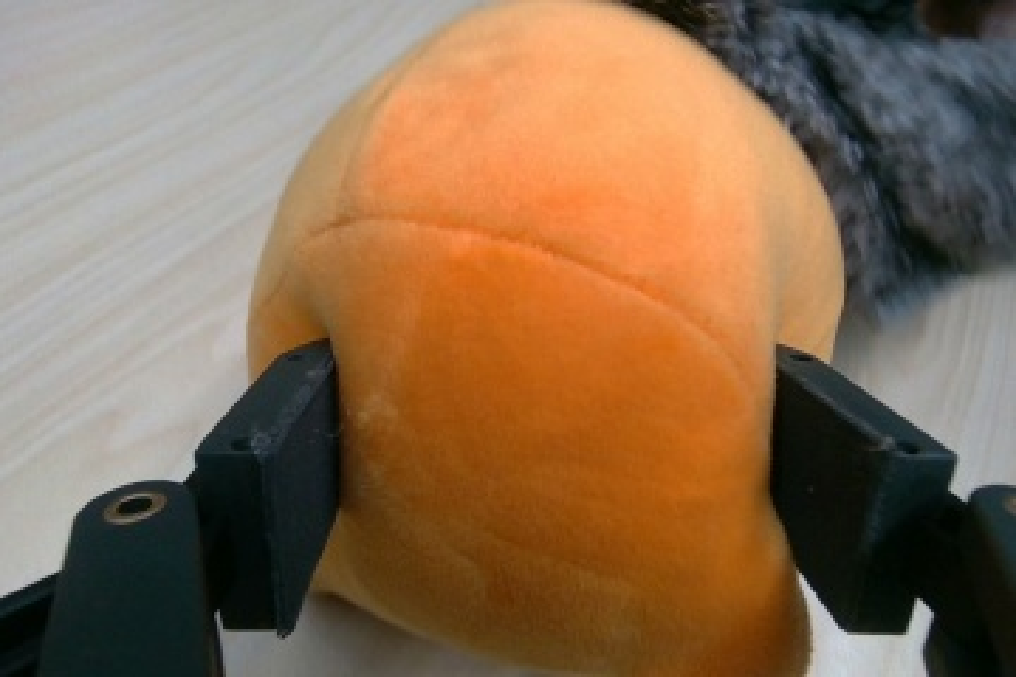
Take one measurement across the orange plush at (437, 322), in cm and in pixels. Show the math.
True size ≈ 8.3 cm
Edge pixels: (251, 305), (771, 355)
Apparent size = √((771 - 251)² + (355 - 305)²) = 522 px
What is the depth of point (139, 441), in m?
0.163
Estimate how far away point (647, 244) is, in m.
0.073
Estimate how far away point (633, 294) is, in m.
0.071
